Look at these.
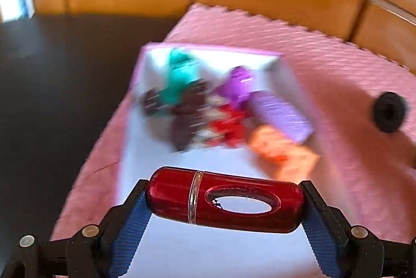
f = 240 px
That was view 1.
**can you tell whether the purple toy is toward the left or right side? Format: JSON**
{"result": "right"}

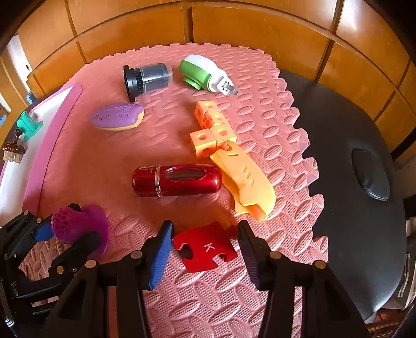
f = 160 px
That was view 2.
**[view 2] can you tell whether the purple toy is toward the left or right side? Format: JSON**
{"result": "left"}

